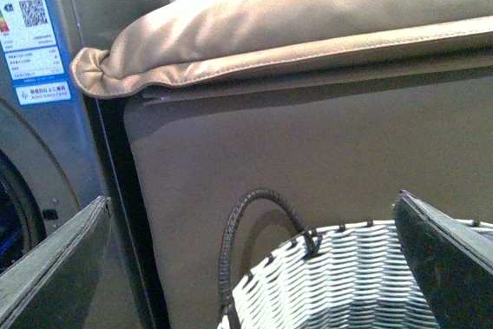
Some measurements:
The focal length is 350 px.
Question: Where's the dark looped handle relative to the claw, left or right?
Answer: right

Question: Where's the wicker basket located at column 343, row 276 relative to the claw, left or right?
Answer: right

Question: How far past the fingertips, in the pointing direction, is the dark looped handle, in m? Digits only.
Answer: 0.209

Question: Tool tip moves 0.3 m along its heading. Still short of the wicker basket afterwards?
Answer: No.

